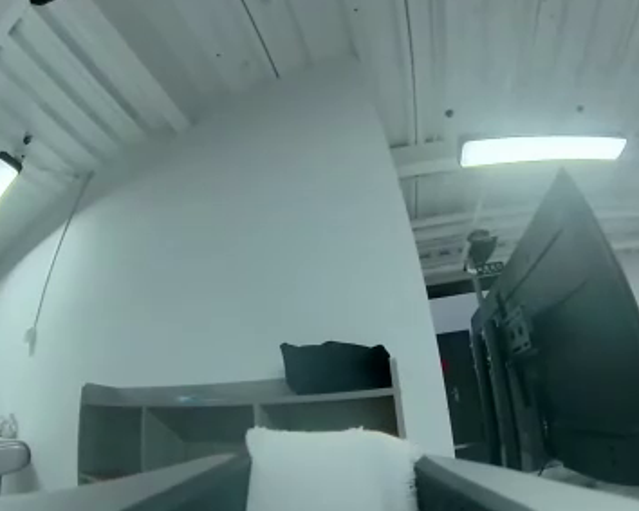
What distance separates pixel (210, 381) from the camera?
Roughly 616 mm.
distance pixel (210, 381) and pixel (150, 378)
Roughly 235 mm.
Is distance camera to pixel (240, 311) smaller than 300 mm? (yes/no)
No.
